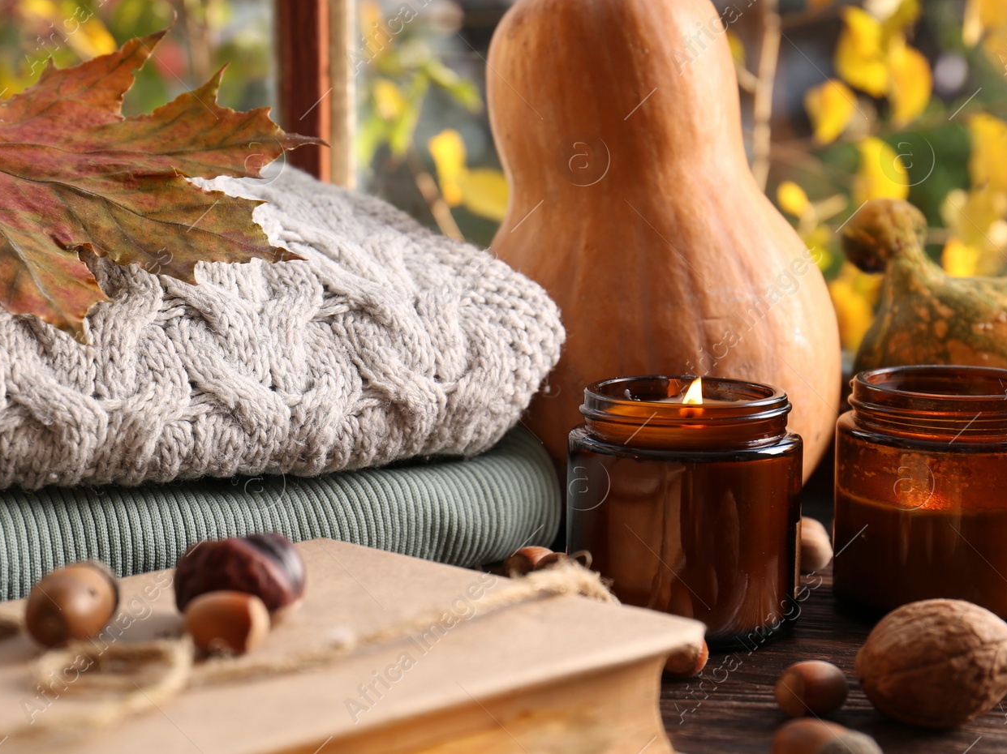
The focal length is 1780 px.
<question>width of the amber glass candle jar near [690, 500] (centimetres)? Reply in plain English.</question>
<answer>The estimated width of the amber glass candle jar near [690, 500] is 6.8 cm.</answer>
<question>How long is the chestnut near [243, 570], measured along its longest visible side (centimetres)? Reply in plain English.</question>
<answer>The estimate for the length of the chestnut near [243, 570] is 3.2 cm.</answer>
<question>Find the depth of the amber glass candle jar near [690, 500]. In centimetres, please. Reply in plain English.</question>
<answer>Along the camera's viewing axis, the amber glass candle jar near [690, 500] is 50.8 cm out.</answer>
